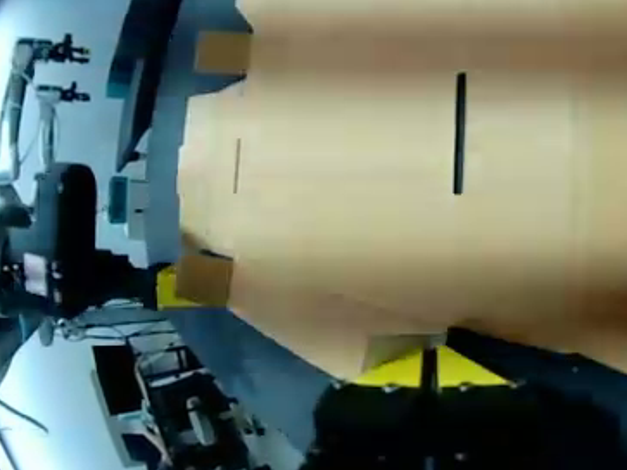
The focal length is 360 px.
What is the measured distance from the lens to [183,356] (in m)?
2.273

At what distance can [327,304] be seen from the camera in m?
0.178

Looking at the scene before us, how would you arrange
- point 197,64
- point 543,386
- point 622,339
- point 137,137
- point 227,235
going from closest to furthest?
point 622,339, point 543,386, point 197,64, point 227,235, point 137,137

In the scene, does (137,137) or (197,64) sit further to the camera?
(137,137)

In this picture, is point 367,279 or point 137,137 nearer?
point 367,279

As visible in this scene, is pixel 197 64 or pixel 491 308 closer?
pixel 491 308

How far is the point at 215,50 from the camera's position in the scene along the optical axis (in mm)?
251

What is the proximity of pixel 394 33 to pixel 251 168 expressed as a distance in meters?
0.140

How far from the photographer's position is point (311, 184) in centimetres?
18.7

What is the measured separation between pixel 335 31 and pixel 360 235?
0.110 m

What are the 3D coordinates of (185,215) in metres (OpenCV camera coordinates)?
(-0.118, -0.016, 0.315)

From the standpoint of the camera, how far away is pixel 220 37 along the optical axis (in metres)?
0.250

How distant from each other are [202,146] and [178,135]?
0.578ft

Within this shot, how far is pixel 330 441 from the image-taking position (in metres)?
0.067

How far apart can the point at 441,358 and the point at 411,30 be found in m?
0.127

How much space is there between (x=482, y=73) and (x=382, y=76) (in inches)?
1.99

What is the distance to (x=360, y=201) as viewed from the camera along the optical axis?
157 millimetres

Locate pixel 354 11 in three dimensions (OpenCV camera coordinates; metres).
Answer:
(0.014, -0.114, 0.161)

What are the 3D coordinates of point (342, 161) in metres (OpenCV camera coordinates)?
(0.013, -0.034, 0.166)

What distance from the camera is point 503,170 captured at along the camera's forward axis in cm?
10.0

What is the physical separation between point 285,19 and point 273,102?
62 millimetres

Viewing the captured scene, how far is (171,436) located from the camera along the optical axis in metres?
2.441

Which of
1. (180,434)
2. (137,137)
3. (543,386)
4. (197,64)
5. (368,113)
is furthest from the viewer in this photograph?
(180,434)
